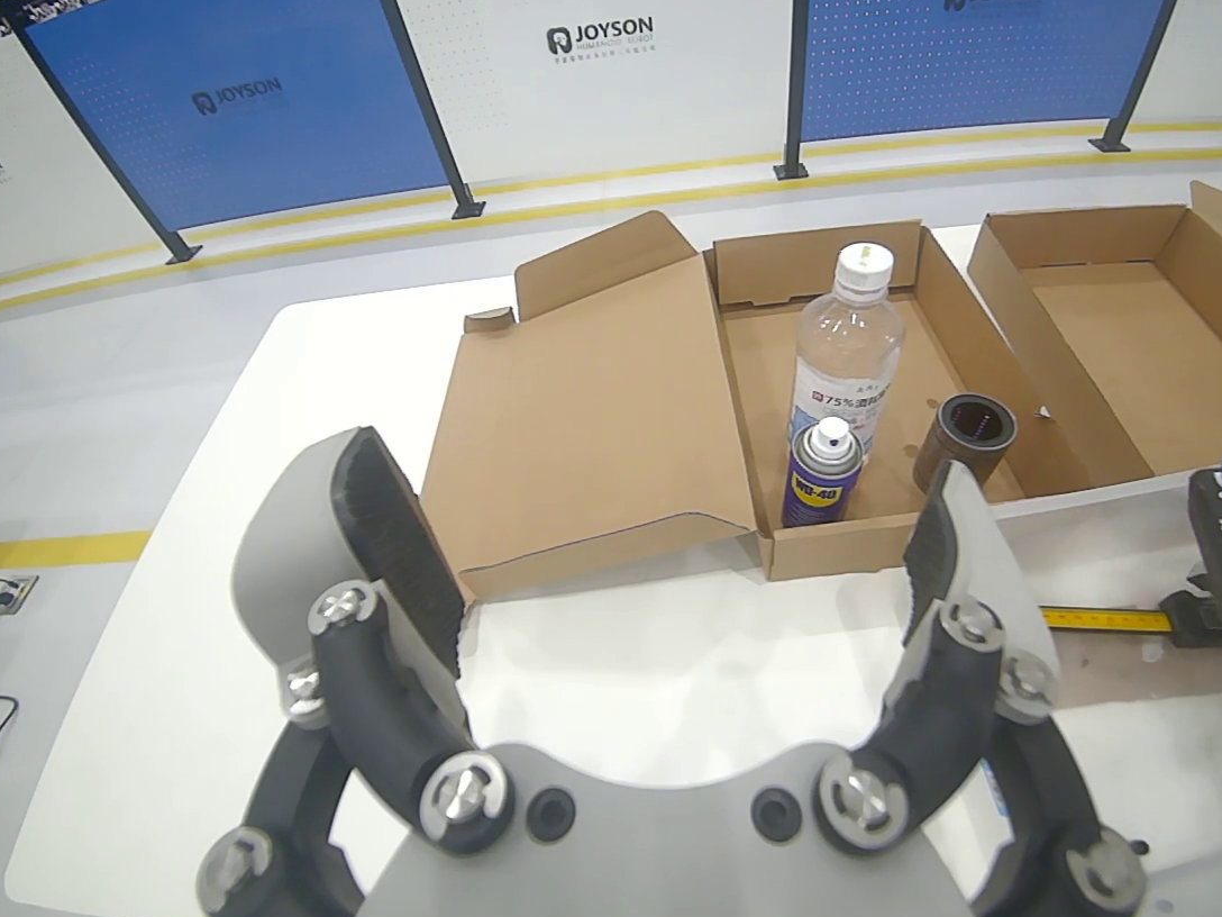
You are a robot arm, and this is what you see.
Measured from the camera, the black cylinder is 34.8 cm away.
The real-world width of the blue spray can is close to 4.3 cm.
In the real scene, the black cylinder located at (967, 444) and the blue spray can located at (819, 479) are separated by 11.0 cm, point to point.
